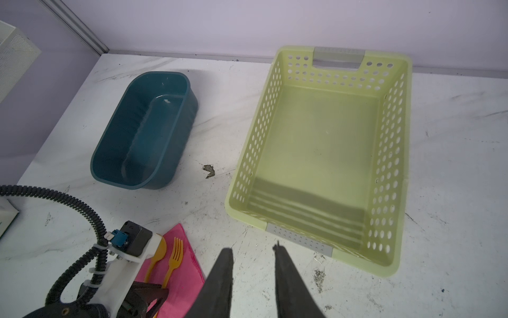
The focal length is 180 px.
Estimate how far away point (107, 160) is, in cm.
37.5
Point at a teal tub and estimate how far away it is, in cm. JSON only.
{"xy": [110, 132], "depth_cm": 37.9}
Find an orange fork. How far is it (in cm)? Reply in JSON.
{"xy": [176, 256], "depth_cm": 31.6}
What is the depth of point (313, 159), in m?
0.325
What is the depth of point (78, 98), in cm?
54.1
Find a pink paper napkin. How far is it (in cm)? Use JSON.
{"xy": [186, 275], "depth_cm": 30.1}
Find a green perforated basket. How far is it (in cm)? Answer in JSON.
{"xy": [255, 137], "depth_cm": 30.2}
